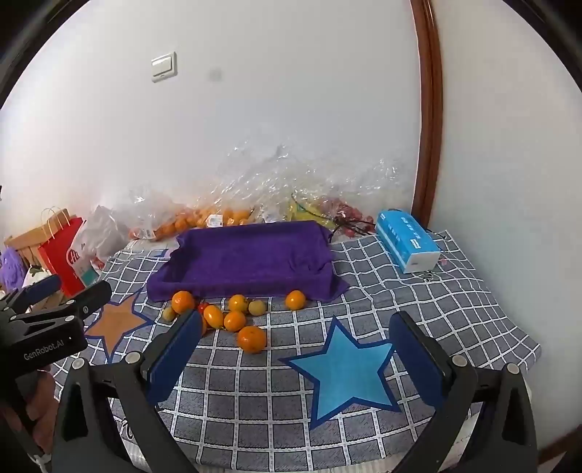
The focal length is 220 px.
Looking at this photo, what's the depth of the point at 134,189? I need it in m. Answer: About 0.607 m.
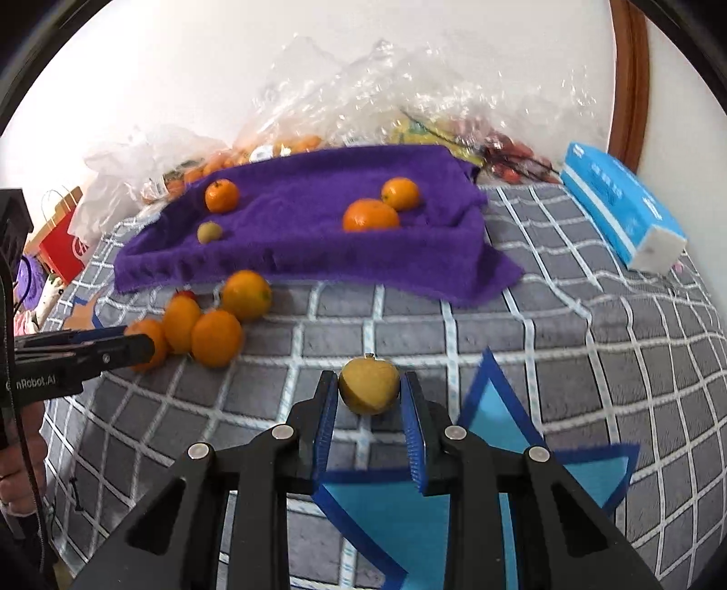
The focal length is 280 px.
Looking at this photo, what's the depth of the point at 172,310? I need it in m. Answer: About 0.160 m.
